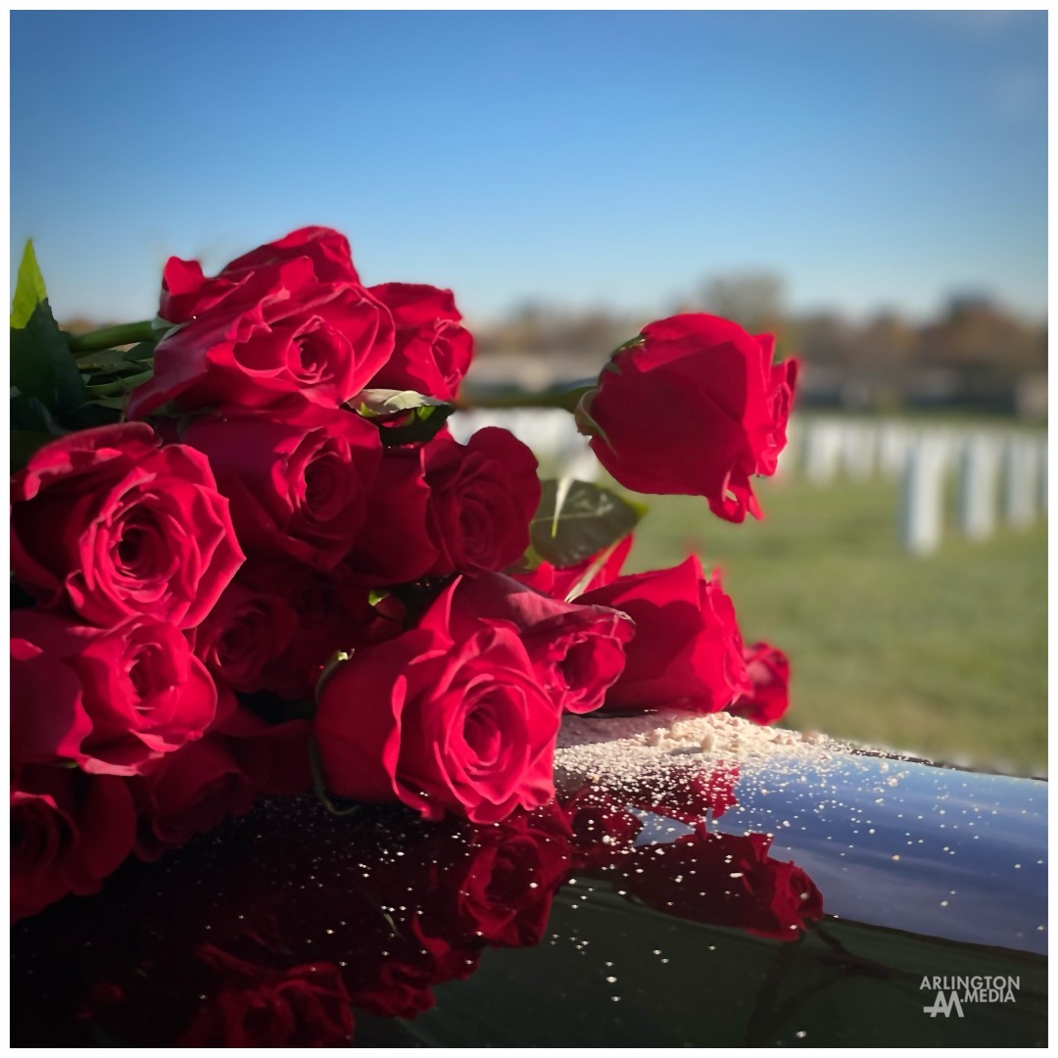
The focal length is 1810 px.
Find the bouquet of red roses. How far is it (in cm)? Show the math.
Position in the image: (344, 555)
Edge pixels: (11, 619), (772, 471)
Span in pixels = sqrt((772 - 11)**2 + (619 - 471)**2) = 775 px
True span ~ 30.0 cm
Depth = focal length * true span / span in pixels = 1810 * 30.0 / 775 = 70.1 cm
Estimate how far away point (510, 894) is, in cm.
67.9
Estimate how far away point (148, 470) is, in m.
0.680
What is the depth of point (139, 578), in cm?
68.1
